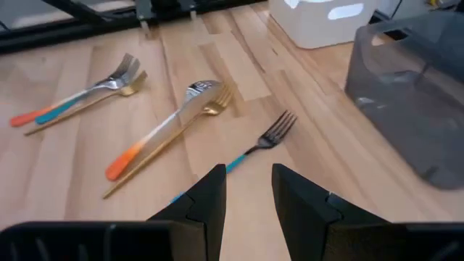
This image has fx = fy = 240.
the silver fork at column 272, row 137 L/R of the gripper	right
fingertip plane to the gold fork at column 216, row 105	22.3 cm
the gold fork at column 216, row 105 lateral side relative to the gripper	left
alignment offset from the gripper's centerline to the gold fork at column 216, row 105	3.0 cm left, 2.5 cm down
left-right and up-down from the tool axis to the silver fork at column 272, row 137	4.1 cm right, 5.1 cm down
